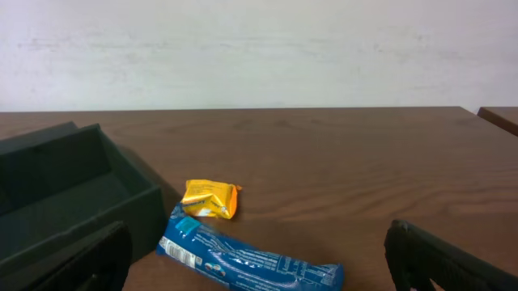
approach-axis distance from fingertips to the yellow packet at pixel (209, 200) (centimetres) = 18
fingers-to-blue packet at pixel (247, 269) vertical offset, tool frame (centimetres) = 12 down
lateral correction for the yellow packet at pixel (209, 200) = left
the blue packet at pixel (247, 269) camera distance (centimetres) = 22
